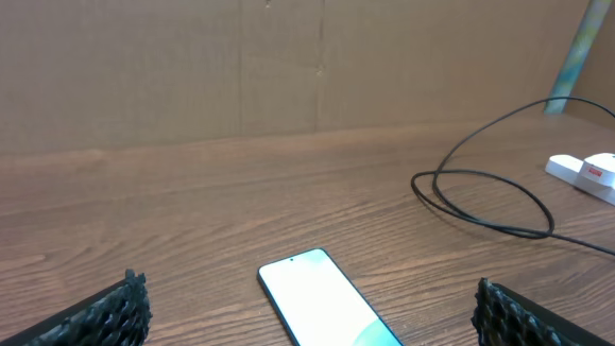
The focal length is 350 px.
* **cardboard wall visible:** Yep.
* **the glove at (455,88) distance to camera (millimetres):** Not in frame.
